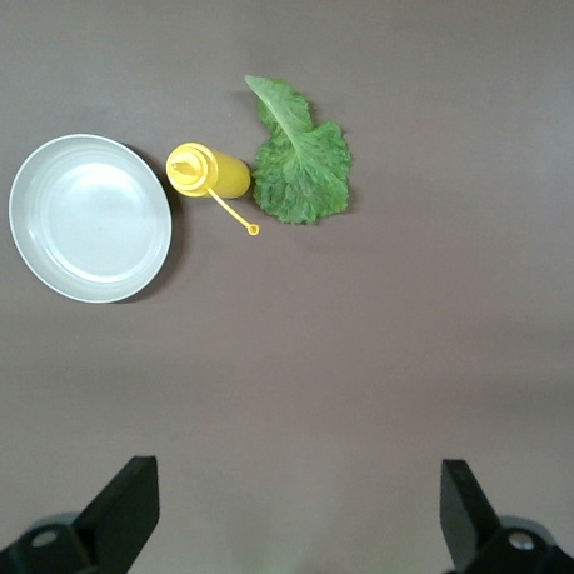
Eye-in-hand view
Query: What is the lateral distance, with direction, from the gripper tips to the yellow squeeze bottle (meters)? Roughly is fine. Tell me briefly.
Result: 0.11 m left, more or less.
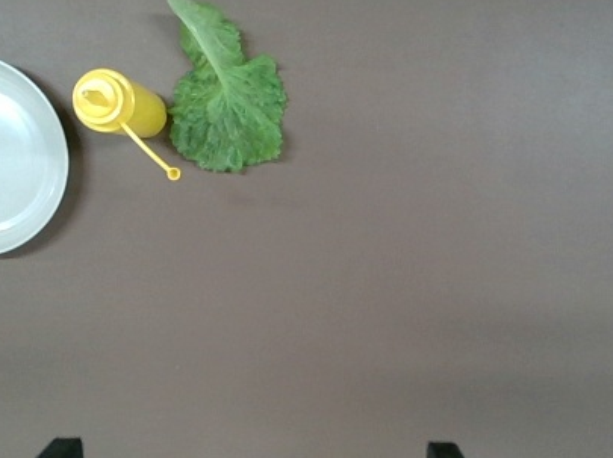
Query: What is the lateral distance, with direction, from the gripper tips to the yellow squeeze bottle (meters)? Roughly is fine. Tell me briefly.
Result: 0.13 m left, more or less.
